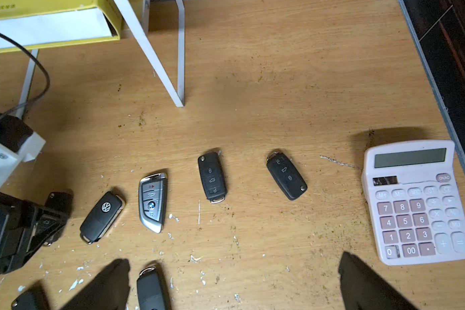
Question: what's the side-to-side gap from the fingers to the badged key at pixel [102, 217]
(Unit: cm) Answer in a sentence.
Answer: Relative to the jaws, the side-to-side position of the badged key at pixel [102, 217] is 18.1cm left.

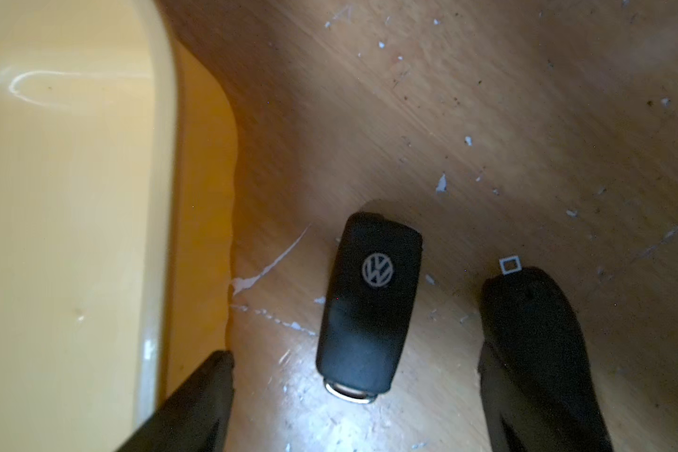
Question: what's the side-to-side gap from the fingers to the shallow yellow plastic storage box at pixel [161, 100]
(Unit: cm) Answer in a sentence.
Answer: Relative to the jaws, the side-to-side position of the shallow yellow plastic storage box at pixel [161, 100] is 4.9cm left.

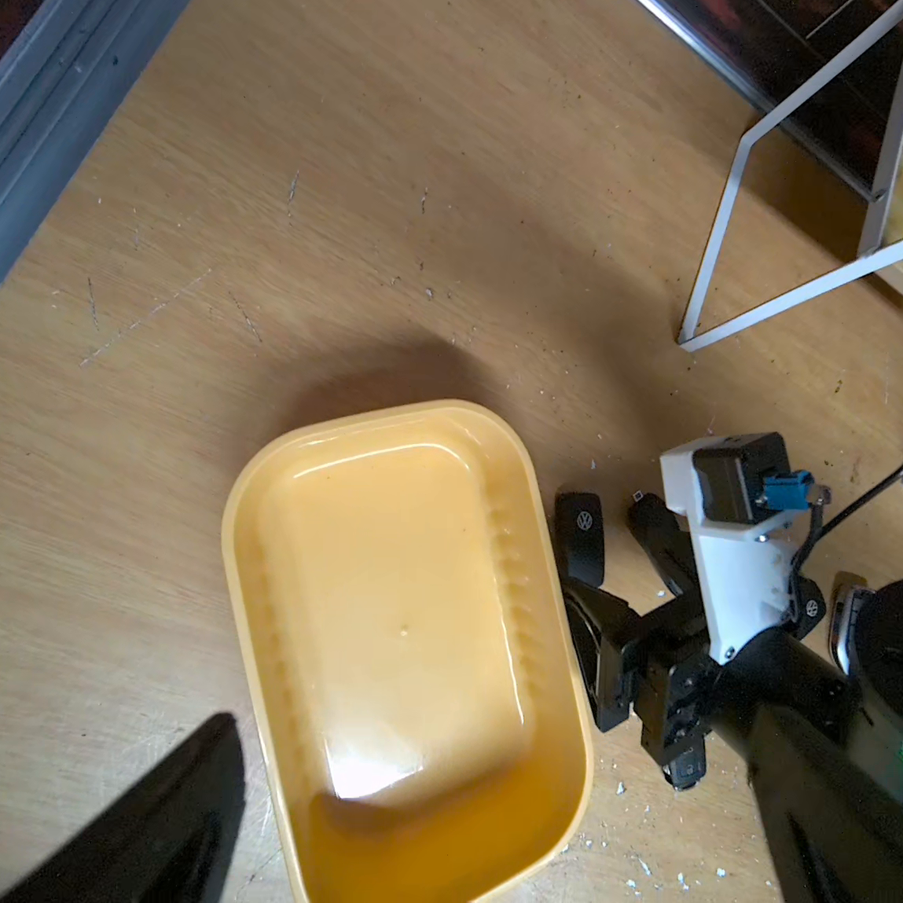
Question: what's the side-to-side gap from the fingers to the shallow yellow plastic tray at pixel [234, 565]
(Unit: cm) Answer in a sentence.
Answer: Relative to the jaws, the side-to-side position of the shallow yellow plastic tray at pixel [234, 565] is 12.6cm left.

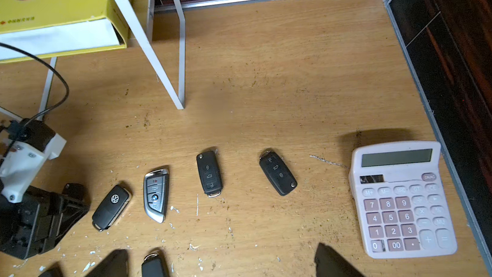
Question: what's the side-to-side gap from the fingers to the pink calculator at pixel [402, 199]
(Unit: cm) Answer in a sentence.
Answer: Relative to the jaws, the side-to-side position of the pink calculator at pixel [402, 199] is 25.4cm right.

